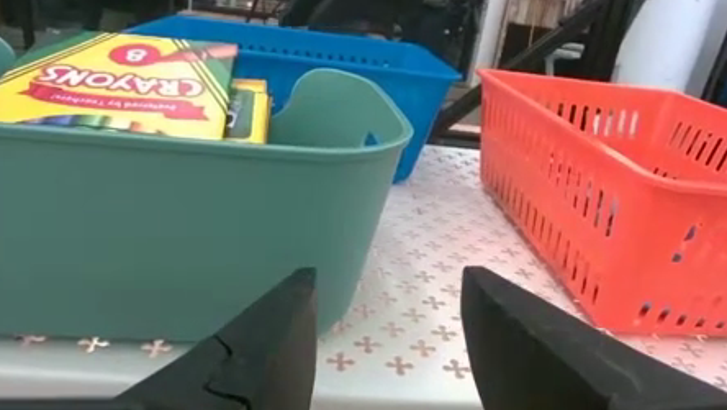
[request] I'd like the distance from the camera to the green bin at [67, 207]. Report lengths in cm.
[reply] 12.8
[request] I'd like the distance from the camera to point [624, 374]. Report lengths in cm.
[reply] 6.4
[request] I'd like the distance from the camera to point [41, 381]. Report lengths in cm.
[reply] 13.2
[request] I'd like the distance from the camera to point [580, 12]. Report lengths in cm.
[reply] 70.9
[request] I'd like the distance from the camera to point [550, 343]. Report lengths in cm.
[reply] 7.3
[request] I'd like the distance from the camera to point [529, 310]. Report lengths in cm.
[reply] 8.4
